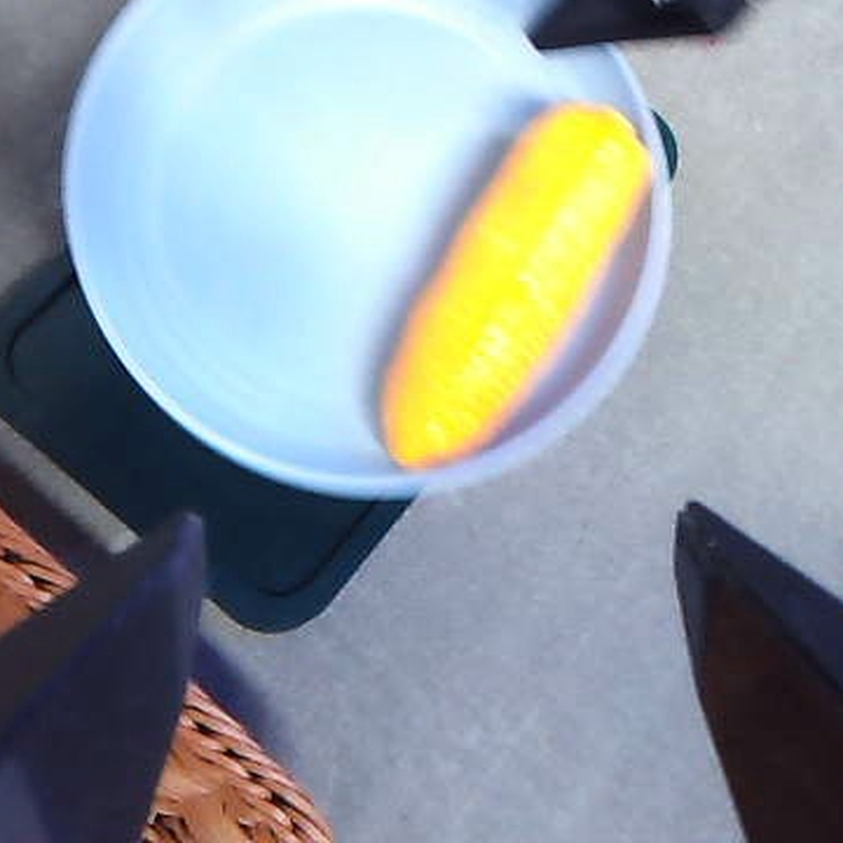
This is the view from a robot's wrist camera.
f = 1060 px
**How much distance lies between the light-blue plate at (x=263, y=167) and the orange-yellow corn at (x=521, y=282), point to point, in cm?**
10.9

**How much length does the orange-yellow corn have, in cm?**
15.0

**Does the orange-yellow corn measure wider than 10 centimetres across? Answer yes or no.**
no

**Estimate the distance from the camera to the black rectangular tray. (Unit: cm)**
39.7

